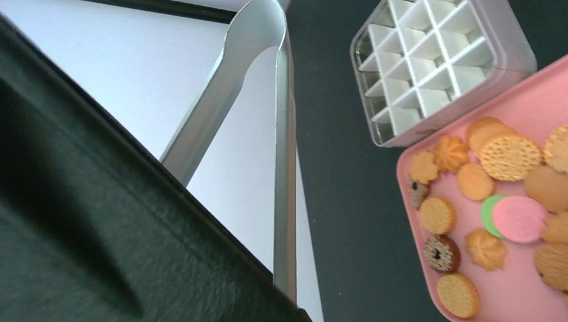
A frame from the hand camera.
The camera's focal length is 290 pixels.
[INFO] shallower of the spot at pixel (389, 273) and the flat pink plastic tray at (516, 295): the flat pink plastic tray at (516, 295)
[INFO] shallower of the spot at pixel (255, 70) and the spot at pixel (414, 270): the spot at pixel (414, 270)
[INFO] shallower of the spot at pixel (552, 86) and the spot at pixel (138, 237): the spot at pixel (138, 237)
